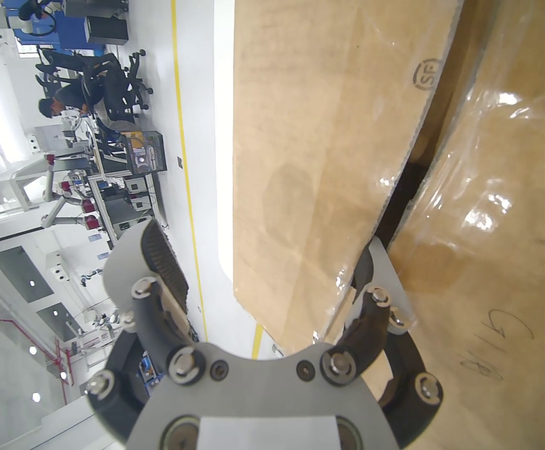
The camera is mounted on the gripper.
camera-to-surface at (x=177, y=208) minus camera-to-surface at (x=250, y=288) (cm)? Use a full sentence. How much farther the surface at (x=177, y=208) is than the surface at (x=250, y=288) from the camera: 254.8 centimetres.
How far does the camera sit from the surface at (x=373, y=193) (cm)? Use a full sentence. The range from the camera to the surface at (x=373, y=193) is 9.9 centimetres.
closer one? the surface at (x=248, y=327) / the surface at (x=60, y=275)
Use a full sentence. Between the surface at (x=248, y=327) and the surface at (x=60, y=275), the lens is nearest to the surface at (x=248, y=327).
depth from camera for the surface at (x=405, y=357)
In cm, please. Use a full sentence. In camera coordinates, the surface at (x=405, y=357) has a depth of 7.2 centimetres.
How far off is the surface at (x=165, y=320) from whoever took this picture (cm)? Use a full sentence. Relative to the camera, the surface at (x=165, y=320) sits at a depth of 7.4 centimetres.
